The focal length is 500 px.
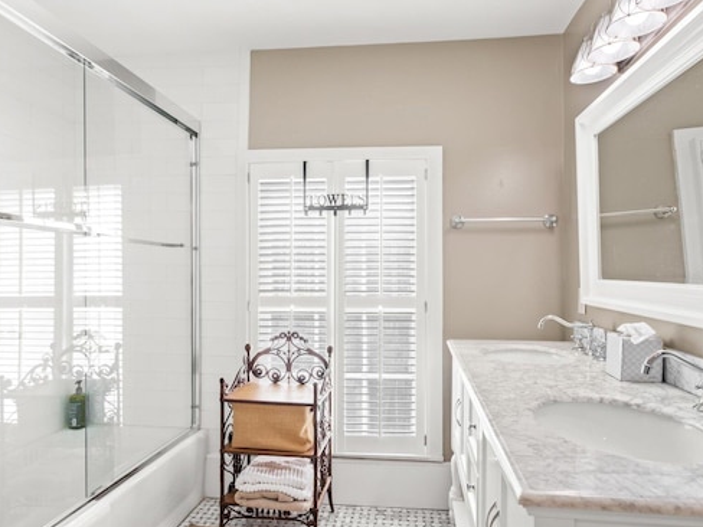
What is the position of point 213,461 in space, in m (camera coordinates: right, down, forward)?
(-0.76, 1.10, 2.76)

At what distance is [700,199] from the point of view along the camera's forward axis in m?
1.38

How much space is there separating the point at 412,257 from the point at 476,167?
1.90 ft

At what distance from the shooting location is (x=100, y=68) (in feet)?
6.42

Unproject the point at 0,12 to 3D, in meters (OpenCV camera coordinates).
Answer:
(-1.05, -0.75, 1.47)

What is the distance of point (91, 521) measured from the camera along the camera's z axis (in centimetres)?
175

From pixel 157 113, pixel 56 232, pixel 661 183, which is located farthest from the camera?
pixel 157 113

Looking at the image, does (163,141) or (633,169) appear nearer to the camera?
(633,169)

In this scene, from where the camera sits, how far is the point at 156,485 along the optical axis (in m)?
2.24

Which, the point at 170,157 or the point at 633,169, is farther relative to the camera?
the point at 170,157

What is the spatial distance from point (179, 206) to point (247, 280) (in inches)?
21.1

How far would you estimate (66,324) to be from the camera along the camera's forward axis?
1.98m

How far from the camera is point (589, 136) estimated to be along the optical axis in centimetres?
220

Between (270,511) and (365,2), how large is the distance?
2464 millimetres

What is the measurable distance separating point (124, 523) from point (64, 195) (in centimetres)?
133

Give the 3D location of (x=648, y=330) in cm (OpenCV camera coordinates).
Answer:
(94, 21, 161)

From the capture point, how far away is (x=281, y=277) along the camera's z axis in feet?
8.89

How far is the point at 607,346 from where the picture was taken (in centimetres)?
174

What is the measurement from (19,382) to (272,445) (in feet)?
3.35

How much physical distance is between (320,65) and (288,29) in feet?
0.89

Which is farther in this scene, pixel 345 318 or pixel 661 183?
pixel 345 318

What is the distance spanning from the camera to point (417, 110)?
2700 millimetres

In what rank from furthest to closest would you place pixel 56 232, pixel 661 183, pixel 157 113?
pixel 157 113
pixel 56 232
pixel 661 183
